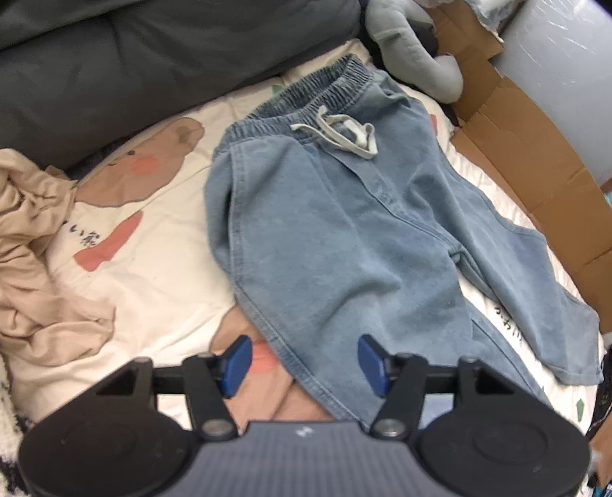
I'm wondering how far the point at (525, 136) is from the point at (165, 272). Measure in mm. 765
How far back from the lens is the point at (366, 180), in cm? 33.9
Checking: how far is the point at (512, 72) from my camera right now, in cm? 47.4
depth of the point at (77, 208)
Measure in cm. 25.9
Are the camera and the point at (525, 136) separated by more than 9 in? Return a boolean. True
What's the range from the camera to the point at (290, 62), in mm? 397
